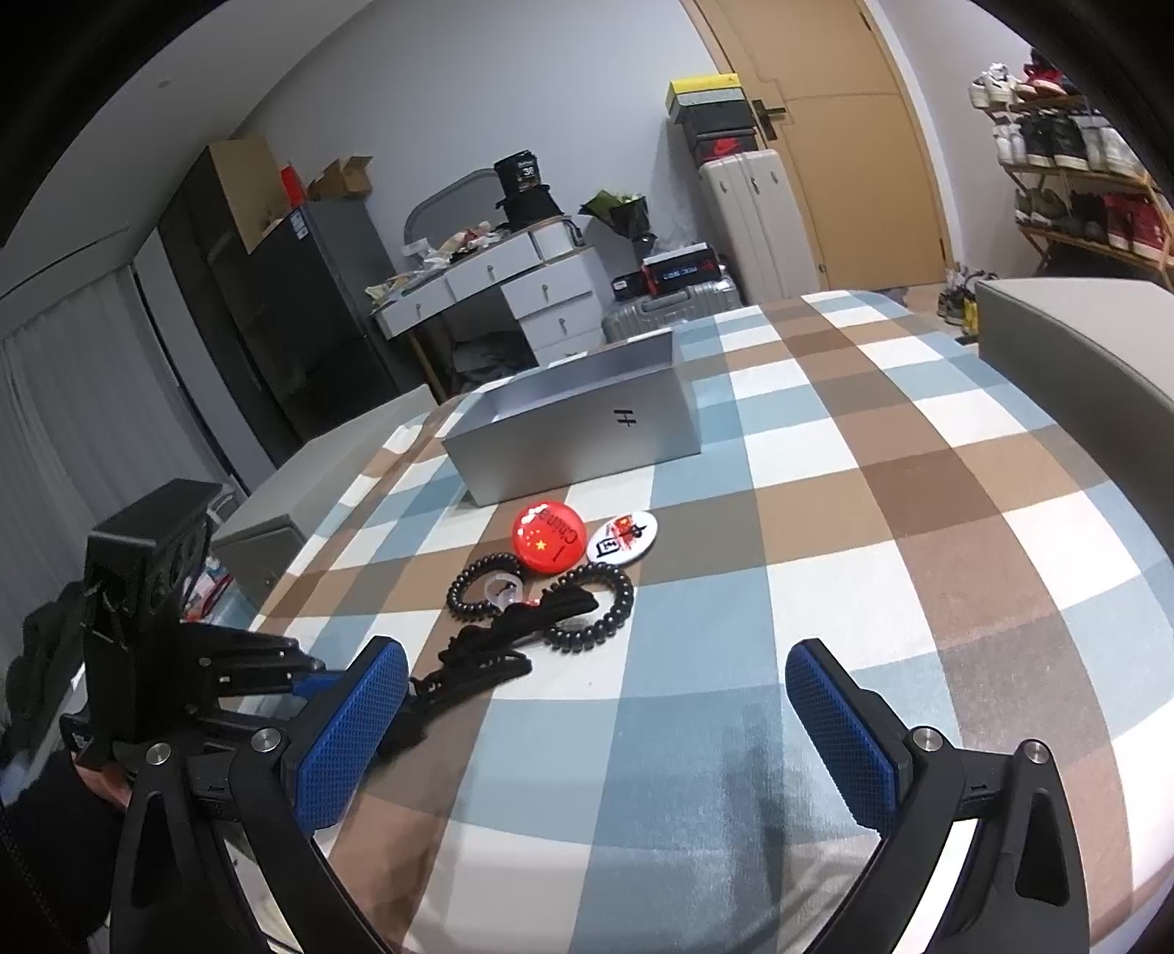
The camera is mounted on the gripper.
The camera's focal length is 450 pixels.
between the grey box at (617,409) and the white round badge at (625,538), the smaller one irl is the white round badge.
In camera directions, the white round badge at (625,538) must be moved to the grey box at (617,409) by 0 centimeters left, 8 centimeters up and 4 centimeters forward.
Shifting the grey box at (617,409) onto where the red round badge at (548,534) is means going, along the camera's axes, 4 centimeters left, 8 centimeters down and 3 centimeters back.
